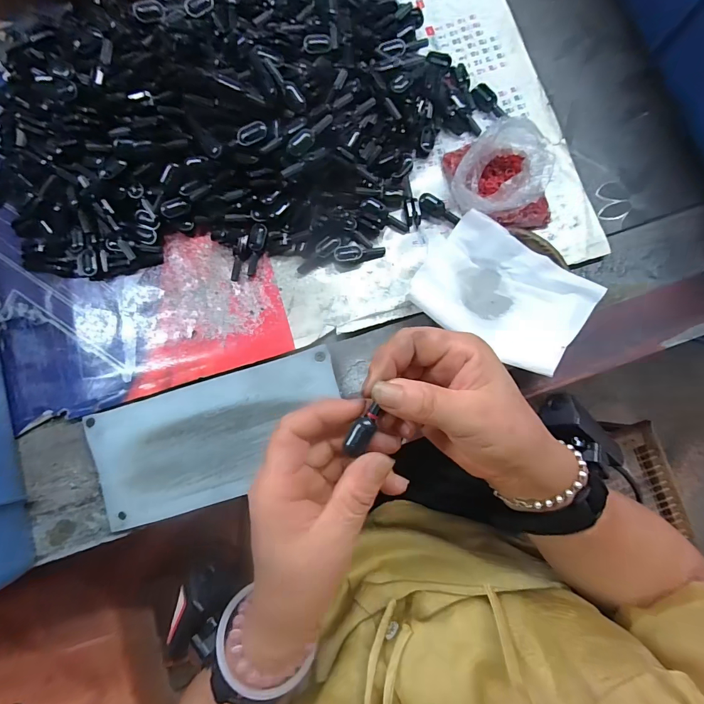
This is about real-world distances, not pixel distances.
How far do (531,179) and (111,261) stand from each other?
349 millimetres

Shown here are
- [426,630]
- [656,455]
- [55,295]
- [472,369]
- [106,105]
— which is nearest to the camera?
[472,369]

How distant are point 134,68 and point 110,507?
1.081ft

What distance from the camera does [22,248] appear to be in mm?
314

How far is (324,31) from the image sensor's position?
0.312m

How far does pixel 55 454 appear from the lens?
0.304 m

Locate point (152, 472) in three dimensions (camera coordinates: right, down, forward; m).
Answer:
(-0.152, 0.092, 0.288)

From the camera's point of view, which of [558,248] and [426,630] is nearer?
[426,630]

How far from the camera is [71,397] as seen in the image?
30.6 cm

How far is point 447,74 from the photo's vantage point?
340 millimetres

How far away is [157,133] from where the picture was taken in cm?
28.2

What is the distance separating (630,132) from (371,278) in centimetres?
26.9

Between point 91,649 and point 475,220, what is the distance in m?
0.630

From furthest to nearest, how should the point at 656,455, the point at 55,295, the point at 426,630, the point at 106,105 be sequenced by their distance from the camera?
the point at 656,455 > the point at 55,295 > the point at 106,105 > the point at 426,630

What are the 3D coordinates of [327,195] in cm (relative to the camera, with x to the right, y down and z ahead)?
(-2.0, -13.0, 31.3)

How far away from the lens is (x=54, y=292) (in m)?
0.319

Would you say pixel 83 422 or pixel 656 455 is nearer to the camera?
pixel 83 422

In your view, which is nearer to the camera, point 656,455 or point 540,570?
point 540,570

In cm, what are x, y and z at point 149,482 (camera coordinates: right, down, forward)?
(-15.4, 9.9, 28.7)

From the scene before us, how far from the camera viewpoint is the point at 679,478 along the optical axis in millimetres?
954

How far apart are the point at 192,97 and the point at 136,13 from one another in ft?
0.267

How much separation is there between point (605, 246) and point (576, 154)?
8.8 cm

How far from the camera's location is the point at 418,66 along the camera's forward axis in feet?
1.038
